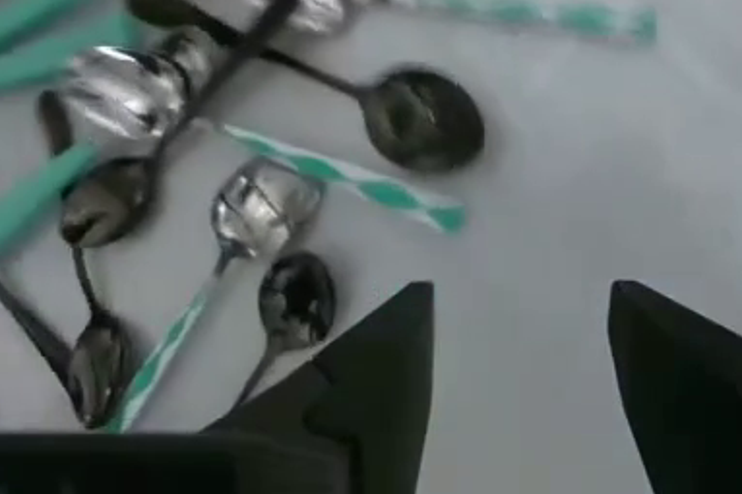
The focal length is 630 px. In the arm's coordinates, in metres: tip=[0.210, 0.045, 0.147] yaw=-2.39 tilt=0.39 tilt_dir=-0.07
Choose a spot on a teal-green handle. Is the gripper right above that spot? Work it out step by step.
Teal-green handle: at (6, 219)
Spot straight below the gripper: (588, 213)
Gap right in the image ≈ -0.284 m
Gap up in the image ≈ -0.008 m
Image right, in the arm's axes = (cos(yaw), sin(yaw)) = (cos(-2.39), sin(-2.39)) = (-0.731, -0.683)
Image up, in the arm's axes = (-sin(yaw), cos(yaw)) = (0.683, -0.731)
Move = gap right × image right + gap up × image up = -0.284 × (-0.731, -0.683) + (-0.008) × (0.683, -0.731) = (0.202, 0.200) m
Target = tip + move = (0.210, 0.045) + (0.202, 0.200) = (0.412, 0.245) m
Distance to move = √(0.202² + 0.200²) = 0.284 m
Lined up (within 0.02 m)? 0.284 ≥ 0.02, so no
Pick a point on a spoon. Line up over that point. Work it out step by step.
Spoon: at (266, 204)
Spot straight below the gripper: (588, 213)
Gap right in the image ≈ -0.143 m
Gap up in the image ≈ 0.002 m
Image right, in the arm's axes = (cos(yaw), sin(yaw)) = (cos(-2.39), sin(-2.39)) = (-0.731, -0.683)
Image up, in the arm's axes = (-sin(yaw), cos(yaw)) = (0.683, -0.731)
Move = gap right × image right + gap up × image up = -0.143 × (-0.731, -0.683) + 0.002 × (0.683, -0.731) = (0.106, 0.096) m
Target = tip + move = (0.210, 0.045) + (0.106, 0.096) = (0.316, 0.141) m
Distance to move = √(0.106² + 0.096²) = 0.143 m
Lined up before moving (within 0.02 m)? 0.143 ≥ 0.02, so no
